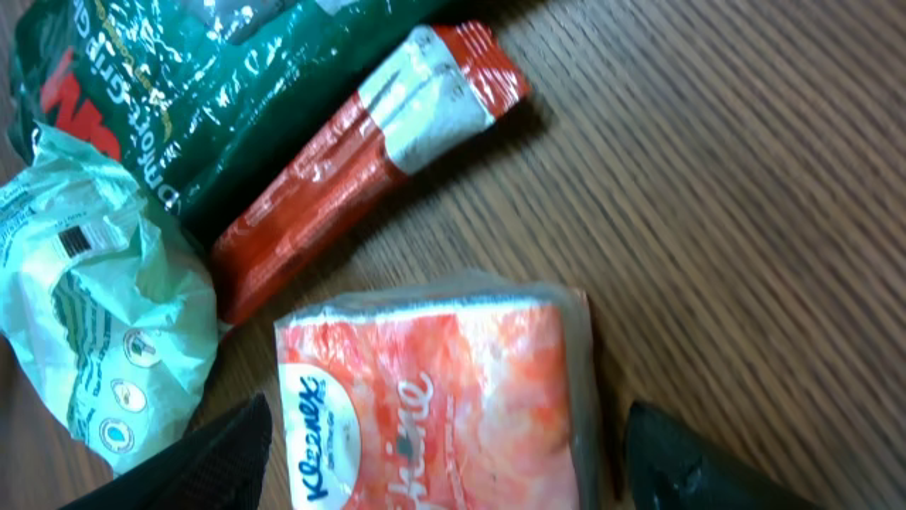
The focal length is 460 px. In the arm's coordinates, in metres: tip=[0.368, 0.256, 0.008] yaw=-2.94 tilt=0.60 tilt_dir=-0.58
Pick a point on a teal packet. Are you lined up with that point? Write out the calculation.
Teal packet: pixel (196, 84)
Where the gripper would land if it went straight down: (447, 422)
Error right in the image ≈ -0.091 m
Error up in the image ≈ 0.086 m
Image right, in the arm's axes = (cos(yaw), sin(yaw)) = (cos(-2.94), sin(-2.94)) = (-0.980, -0.200)
Image up, in the arm's axes = (-sin(yaw), cos(yaw)) = (0.200, -0.980)
Move = error right * image right + error up * image up = -0.091 * (-0.980, -0.200) + 0.086 * (0.200, -0.980) = (0.106, -0.066) m
Goal = tip + move = (0.368, 0.256) + (0.106, -0.066) = (0.474, 0.190) m
Distance to move = sqrt(0.106^2 + (-0.066)^2) = 0.125 m
Lined up (within 0.02 m)? 0.125 >= 0.02, so no
